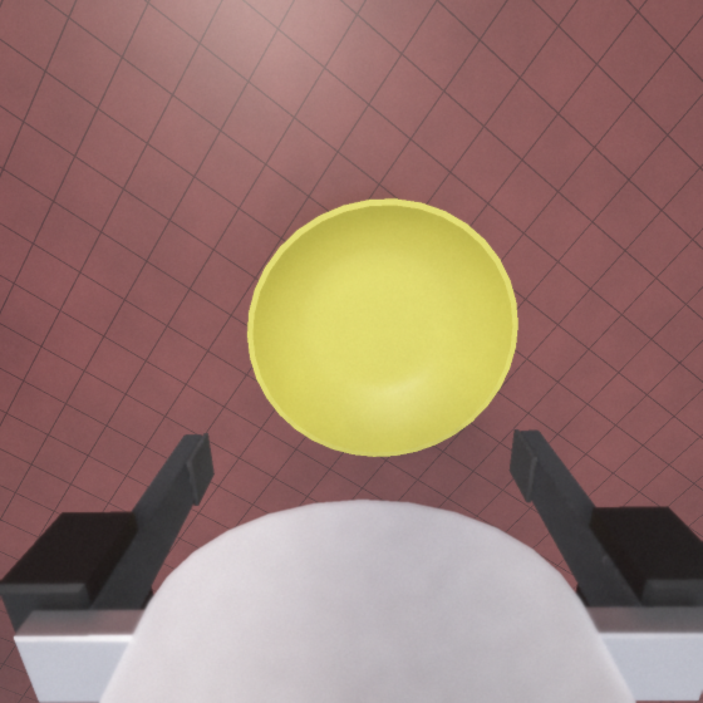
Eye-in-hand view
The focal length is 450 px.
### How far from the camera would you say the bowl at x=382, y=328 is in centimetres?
28.5

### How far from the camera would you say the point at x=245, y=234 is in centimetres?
26.7

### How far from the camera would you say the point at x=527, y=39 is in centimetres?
23.6

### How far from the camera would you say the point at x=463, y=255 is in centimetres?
25.2

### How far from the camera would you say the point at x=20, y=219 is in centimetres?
26.0

